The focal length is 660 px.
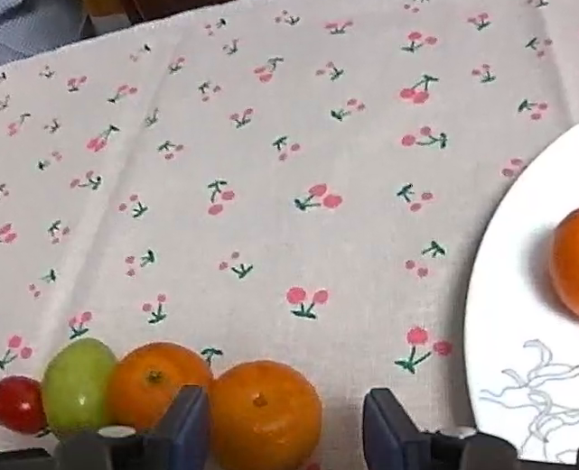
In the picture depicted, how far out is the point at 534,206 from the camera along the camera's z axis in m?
0.20

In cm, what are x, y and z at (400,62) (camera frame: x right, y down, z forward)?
(4.8, -7.5, 28.4)

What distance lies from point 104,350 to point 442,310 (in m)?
0.11

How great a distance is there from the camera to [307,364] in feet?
0.66

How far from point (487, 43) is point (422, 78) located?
0.117 ft

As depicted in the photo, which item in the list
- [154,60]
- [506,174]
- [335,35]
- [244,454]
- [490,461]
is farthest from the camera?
[154,60]

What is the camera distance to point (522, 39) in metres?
0.27

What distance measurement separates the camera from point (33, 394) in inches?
8.24

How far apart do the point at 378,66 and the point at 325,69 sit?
0.081 feet

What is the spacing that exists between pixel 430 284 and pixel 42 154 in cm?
21.6

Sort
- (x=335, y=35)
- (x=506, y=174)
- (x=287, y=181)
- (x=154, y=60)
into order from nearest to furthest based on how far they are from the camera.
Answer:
(x=506, y=174), (x=287, y=181), (x=335, y=35), (x=154, y=60)

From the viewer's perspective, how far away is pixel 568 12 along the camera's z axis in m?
0.27

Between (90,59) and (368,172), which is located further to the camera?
(90,59)

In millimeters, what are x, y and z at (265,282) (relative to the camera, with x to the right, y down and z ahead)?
(-8, 16, 228)

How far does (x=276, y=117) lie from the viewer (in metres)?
0.28

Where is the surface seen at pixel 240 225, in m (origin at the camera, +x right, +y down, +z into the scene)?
(-0.018, -0.003, 0.250)

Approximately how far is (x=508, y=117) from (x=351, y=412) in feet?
0.43

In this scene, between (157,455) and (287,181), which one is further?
(287,181)

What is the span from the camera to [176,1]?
419mm

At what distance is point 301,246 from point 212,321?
0.04 meters

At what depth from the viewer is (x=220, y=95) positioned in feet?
1.01

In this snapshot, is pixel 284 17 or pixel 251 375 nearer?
pixel 251 375

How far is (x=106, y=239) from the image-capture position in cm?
26.7
